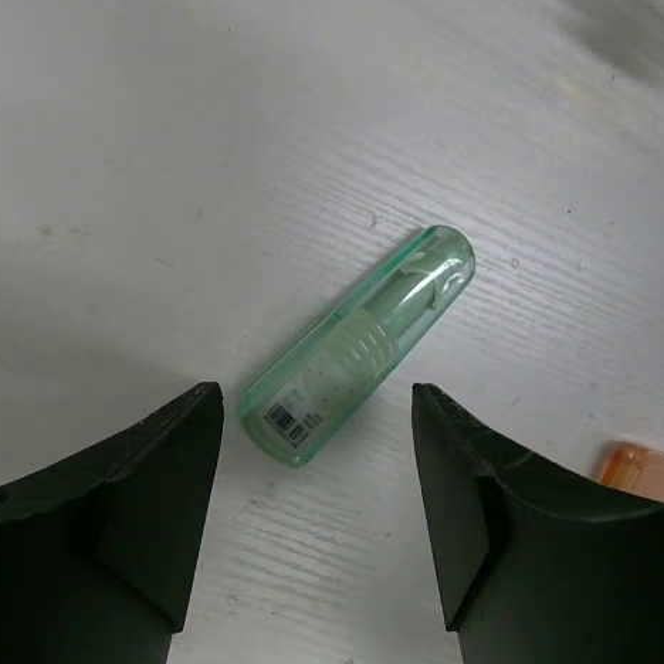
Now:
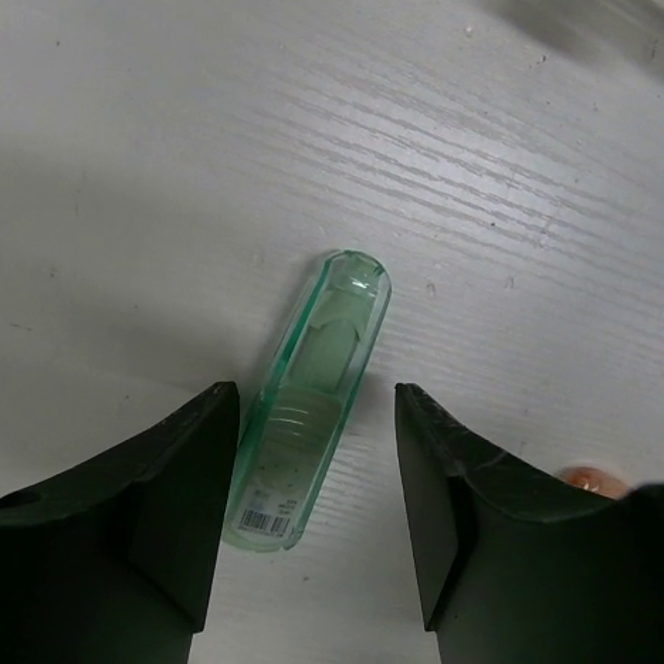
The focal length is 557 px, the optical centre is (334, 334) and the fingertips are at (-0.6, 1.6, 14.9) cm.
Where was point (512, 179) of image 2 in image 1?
[585, 175]
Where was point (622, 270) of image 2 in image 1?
out of view
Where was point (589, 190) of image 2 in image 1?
[649, 191]
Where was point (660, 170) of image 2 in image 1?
out of view
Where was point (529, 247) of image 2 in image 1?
[598, 235]
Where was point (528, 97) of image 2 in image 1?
[599, 107]
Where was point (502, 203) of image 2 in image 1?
[577, 195]
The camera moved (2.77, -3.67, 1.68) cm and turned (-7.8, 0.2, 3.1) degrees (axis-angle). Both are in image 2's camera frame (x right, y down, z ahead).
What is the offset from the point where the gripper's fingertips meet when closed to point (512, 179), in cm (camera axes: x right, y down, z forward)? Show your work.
Match in image 1: (585, 175)
Lens distortion: small
With the camera's turn undone = (585, 175) rotated by (7.8, -0.2, -3.1) degrees = (584, 75)
Disparity in y = 75 - 179 = -104 px
Pixels from centre = 75 - 334 = -259 px
Depth = (focal length × move down - pixels from centre × move ahead) / disparity = (557 × (-3.67) - (-259) × 1.68) / (-104) = (-2044.19 - (-435.12)) / (-104) = -1609.07 / (-104) = 15.5 cm
Right of the camera = (x - centre x) × depth / focal length = (512 - 334) × 15.5 / 557 = 5.0 cm
Down from the camera = (y - centre y) × depth / focal length = (179 - 334) × 15.5 / 557 = -4.3 cm
Offset = (right, down, depth) - fingertips = (5.0, -4.3, 15.5) - (-0.6, 1.6, 14.9) = (5.6, -5.9, 0.6) cm
Between the fingers? no
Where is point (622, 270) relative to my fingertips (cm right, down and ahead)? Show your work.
Match in image 1: out of view, so can't triangulate
Estimated depth ≈ 16.7 cm
Right of the camera = (x - centre x) × depth / focal length = (622 - 334) × 16.7 / 557 = 8.6 cm
Down from the camera = (y - centre y) × depth / focal length = (270 - 334) × 16.7 / 557 = -1.9 cm
Offset = (right, down, depth) - fingertips = (8.6, -1.9, 16.7) - (-0.6, 1.6, 14.9) = (9.2, -3.5, 1.8) cm
Between the fingers? no
